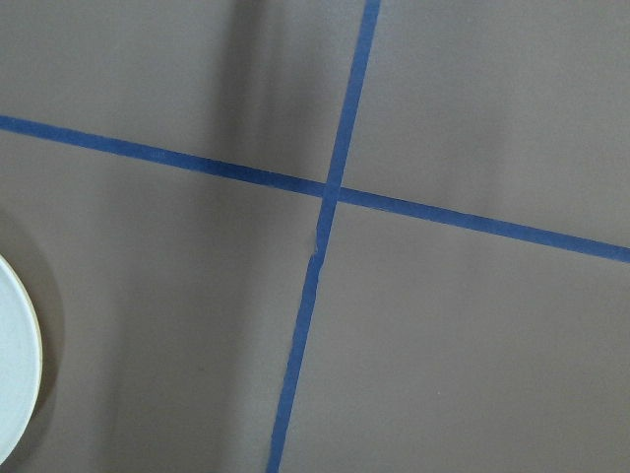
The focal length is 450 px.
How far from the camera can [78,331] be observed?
1.041 feet

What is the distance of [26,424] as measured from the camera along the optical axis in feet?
0.986

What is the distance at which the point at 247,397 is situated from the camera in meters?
0.321

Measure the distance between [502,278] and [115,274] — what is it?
0.879 feet

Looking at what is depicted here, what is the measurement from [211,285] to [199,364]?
0.185ft

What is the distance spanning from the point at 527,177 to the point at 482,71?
0.257 feet

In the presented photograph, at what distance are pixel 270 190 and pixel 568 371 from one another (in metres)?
0.245

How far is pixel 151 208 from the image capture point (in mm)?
312

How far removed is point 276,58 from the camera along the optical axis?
0.306m

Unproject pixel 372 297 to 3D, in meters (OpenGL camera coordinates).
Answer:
(0.039, -0.043, -0.316)

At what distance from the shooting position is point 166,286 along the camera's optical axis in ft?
1.035

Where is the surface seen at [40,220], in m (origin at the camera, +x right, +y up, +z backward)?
(-0.189, 0.010, -0.312)

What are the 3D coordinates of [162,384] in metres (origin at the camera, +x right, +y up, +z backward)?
(-0.108, -0.105, -0.320)

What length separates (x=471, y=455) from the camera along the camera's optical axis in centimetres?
32.4

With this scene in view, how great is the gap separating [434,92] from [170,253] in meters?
0.211

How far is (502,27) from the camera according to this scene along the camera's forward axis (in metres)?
0.305

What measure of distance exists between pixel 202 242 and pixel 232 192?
0.041 m

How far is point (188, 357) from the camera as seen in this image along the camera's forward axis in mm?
319
